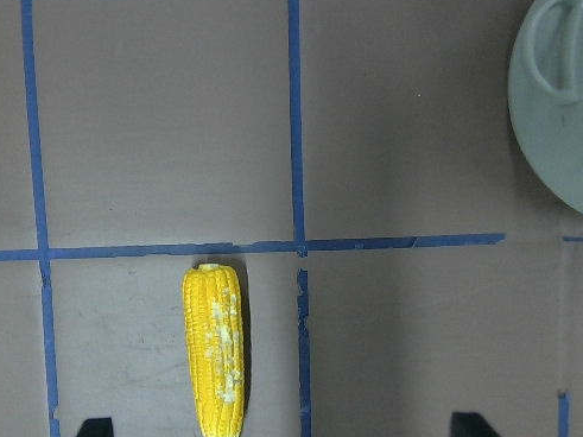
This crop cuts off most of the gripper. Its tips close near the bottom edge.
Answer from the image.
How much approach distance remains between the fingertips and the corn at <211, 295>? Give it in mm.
roughly 308 millimetres
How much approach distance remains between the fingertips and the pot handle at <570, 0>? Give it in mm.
roughly 232 millimetres
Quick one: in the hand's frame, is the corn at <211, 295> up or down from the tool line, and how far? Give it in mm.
down 32 millimetres
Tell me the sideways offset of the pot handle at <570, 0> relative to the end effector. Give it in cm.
right 21.1 centimetres
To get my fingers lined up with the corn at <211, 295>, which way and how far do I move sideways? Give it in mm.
left 34 millimetres
